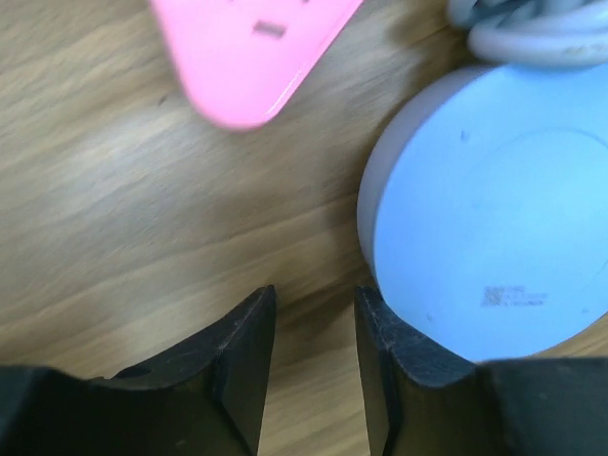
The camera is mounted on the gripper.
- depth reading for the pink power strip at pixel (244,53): 3.9 inches
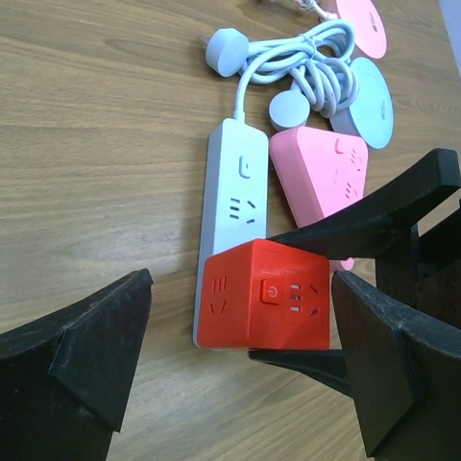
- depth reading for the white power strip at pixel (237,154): 11.4 inches
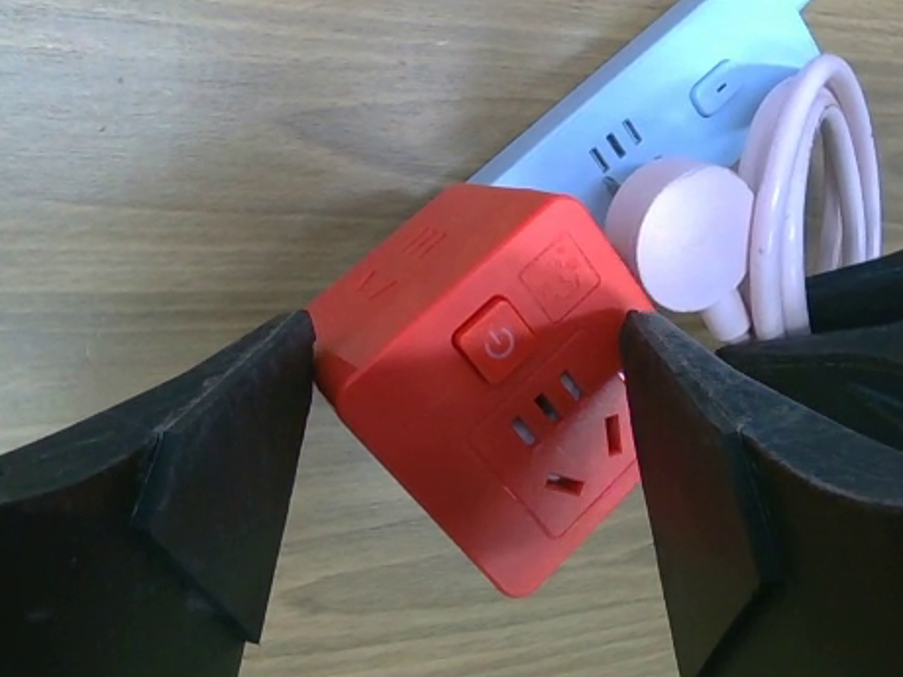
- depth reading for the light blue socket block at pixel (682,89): 8.5 inches
